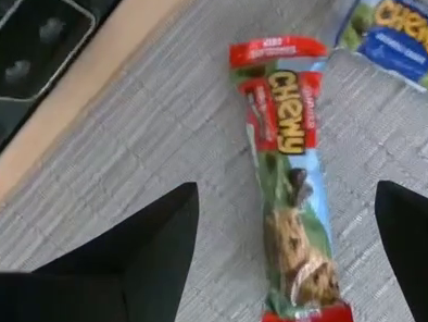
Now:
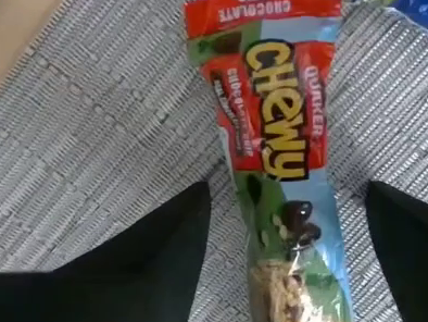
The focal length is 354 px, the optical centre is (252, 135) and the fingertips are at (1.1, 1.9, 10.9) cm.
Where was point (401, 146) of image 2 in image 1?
[366, 141]
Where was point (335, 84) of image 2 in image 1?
[322, 99]
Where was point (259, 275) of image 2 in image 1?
[272, 220]
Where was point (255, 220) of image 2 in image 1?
[271, 182]
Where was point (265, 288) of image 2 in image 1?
[277, 228]
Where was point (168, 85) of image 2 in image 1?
[213, 97]
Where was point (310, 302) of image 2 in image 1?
[305, 236]
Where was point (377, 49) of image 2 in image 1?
[349, 78]
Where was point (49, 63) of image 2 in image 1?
[135, 82]
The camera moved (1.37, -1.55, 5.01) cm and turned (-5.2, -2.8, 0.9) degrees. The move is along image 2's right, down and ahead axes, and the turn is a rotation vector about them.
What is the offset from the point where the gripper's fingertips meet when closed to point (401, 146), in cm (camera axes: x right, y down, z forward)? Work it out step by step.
Same point in image 1: (366, 141)
Lens distortion: small
Without the rotation = (366, 141) rotated by (5.2, 2.8, -0.9) degrees = (386, 107)
Parallax in y = 107 - 146 = -39 px
Pixels from centre = 107 - 135 = -28 px
Depth = (focal length × move down - pixels from centre × move ahead) / parallax = (354 × (-1.55) - (-28) × 5.01) / (-39) = (-548.7 - (-140.28)) / (-39) = -408.42 / (-39) = 10.5 cm
Right of the camera = (x - centre x) × depth / focal length = (401 - 252) × 10.5 / 354 = 4.4 cm
Down from the camera = (y - centre y) × depth / focal length = (146 - 135) × 10.5 / 354 = 0.3 cm
From the fingertips = (right, down, depth) - fingertips = (4.4, 0.3, 10.5) - (1.1, 1.9, 10.9) = (3.3, -1.6, -0.4) cm
Would the fingertips close on that exact spot? maybe
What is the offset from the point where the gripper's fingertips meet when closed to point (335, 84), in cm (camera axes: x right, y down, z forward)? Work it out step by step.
Same point in image 1: (322, 99)
Lens distortion: small
Without the rotation = (322, 99) rotated by (5.2, 2.8, -0.9) degrees = (340, 64)
Parallax in y = 64 - 84 = -20 px
Pixels from centre = 64 - 135 = -71 px
Depth = (focal length × move down - pixels from centre × move ahead) / parallax = (354 × (-1.55) - (-71) × 5.01) / (-20) = (-548.7 - (-355.71)) / (-20) = -192.99 / (-20) = 9.6 cm
Right of the camera = (x - centre x) × depth / focal length = (335 - 252) × 9.6 / 354 = 2.3 cm
Down from the camera = (y - centre y) × depth / focal length = (84 - 135) × 9.6 / 354 = -1.4 cm
From the fingertips = (right, down, depth) - fingertips = (2.3, -1.4, 9.6) - (1.1, 1.9, 10.9) = (1.2, -3.3, -1.3) cm
Would the fingertips close on that exact spot? no
